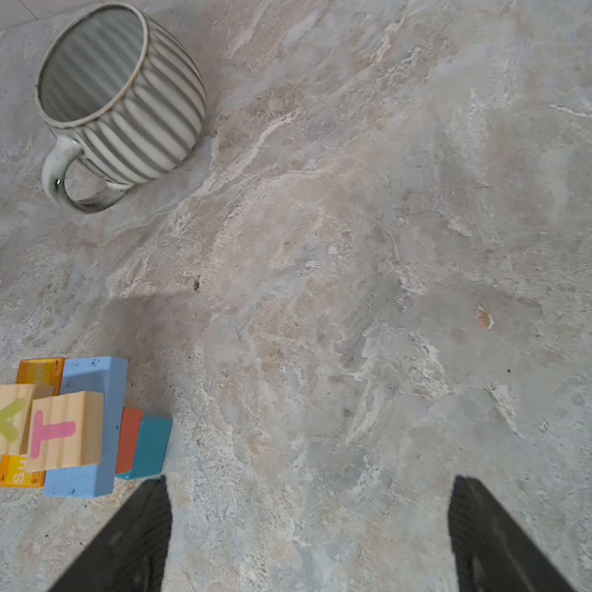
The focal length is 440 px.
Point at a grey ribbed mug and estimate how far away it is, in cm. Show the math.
Position in the image: (101, 81)
Endpoints: (62, 32), (150, 179)
Span in pixels = √((150 − 62)² + (179 − 32)²) = 171 px
True span ≈ 10.8 cm
Distance from the camera = focal length × true span / span in pixels = 440 × 10.8 / 171 = 27.8 cm
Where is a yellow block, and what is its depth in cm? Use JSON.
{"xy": [36, 371], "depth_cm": 23.1}
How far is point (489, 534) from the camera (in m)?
0.074
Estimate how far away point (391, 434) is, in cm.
23.0
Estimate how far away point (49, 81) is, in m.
0.286
